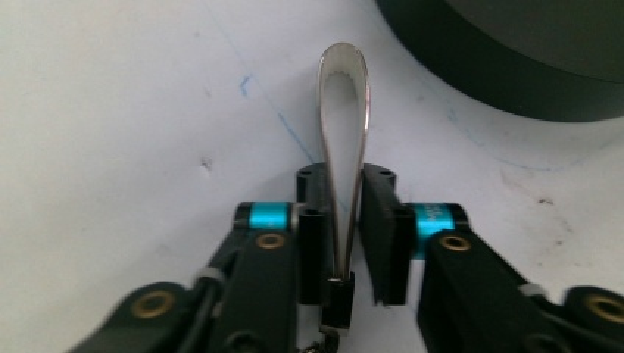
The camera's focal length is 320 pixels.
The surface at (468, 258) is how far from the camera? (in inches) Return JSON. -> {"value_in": 2.5}
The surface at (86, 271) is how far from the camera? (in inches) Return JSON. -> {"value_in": 4.3}
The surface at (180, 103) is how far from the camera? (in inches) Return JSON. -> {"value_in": 4.8}
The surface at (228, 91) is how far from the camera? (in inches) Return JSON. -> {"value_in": 4.8}
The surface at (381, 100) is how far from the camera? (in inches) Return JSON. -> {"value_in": 4.8}
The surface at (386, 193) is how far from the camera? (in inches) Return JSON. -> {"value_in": 3.2}
